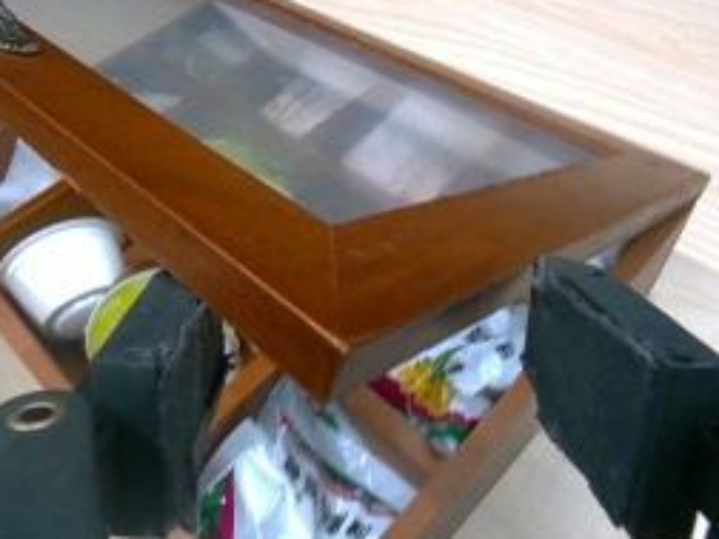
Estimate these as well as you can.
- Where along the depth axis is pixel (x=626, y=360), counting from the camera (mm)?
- 75mm
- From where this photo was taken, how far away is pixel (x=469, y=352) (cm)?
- 19.8cm
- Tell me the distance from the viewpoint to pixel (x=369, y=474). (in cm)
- 19.2cm
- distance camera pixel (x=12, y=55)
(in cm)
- 12.5cm
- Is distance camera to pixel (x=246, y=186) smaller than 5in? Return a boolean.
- True
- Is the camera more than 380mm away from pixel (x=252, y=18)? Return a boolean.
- False
